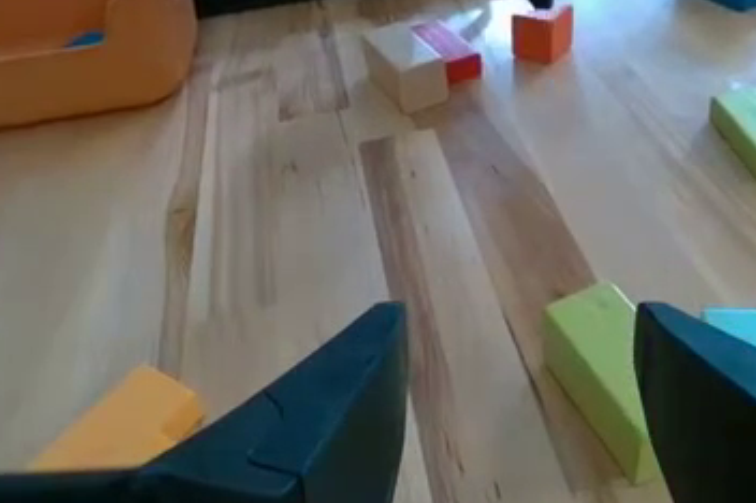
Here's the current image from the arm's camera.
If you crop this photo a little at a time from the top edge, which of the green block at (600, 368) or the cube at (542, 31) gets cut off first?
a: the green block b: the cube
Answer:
b
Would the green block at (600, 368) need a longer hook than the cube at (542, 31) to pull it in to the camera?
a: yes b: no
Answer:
b
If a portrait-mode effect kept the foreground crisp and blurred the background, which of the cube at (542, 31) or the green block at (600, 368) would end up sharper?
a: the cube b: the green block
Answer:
b
